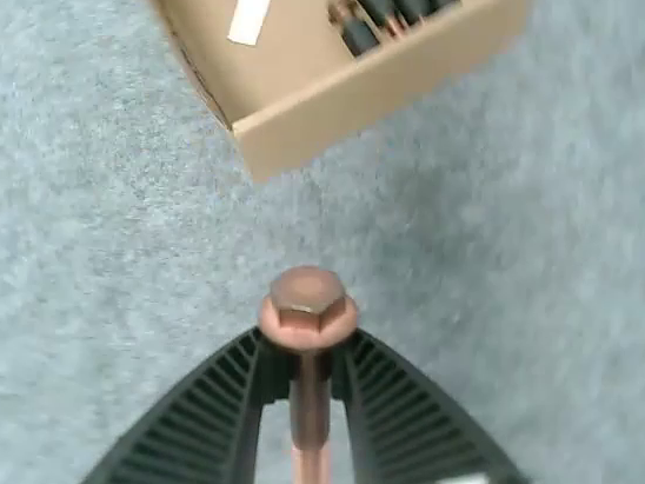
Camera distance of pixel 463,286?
30.3 centimeters

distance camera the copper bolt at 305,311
11.3 centimeters

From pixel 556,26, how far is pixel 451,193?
13.3 centimeters

